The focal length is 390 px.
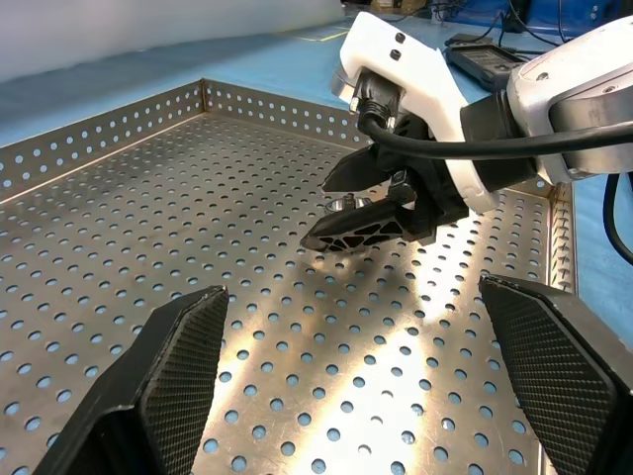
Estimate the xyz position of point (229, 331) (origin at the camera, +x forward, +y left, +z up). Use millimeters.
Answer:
(211, 48, -49)

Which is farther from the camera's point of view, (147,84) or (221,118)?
(147,84)

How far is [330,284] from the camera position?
0.24 m

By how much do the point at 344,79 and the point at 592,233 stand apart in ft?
0.81

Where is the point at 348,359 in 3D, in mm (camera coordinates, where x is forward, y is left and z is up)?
(201, -16, -61)

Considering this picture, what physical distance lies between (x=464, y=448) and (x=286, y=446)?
0.08m

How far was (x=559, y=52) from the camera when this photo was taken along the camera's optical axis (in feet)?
0.55

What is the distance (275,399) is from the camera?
0.601 ft

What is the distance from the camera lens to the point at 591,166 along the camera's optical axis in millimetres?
159

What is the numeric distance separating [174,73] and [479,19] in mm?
941

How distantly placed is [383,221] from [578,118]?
10.2 cm

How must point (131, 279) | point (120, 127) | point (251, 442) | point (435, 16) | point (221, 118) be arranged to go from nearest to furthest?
point (251, 442)
point (131, 279)
point (120, 127)
point (221, 118)
point (435, 16)

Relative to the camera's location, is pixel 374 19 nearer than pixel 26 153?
Yes

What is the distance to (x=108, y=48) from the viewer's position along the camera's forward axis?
62.2cm

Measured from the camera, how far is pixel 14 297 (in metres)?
0.22

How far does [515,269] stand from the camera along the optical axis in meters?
0.26

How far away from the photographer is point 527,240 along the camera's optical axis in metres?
0.29

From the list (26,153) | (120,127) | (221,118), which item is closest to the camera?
(26,153)

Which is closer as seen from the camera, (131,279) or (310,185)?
(131,279)

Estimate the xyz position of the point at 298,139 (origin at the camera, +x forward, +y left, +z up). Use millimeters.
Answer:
(415, 21, 108)

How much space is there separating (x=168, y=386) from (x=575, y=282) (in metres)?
0.22

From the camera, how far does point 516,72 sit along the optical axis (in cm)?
17.7

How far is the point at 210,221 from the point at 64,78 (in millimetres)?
420
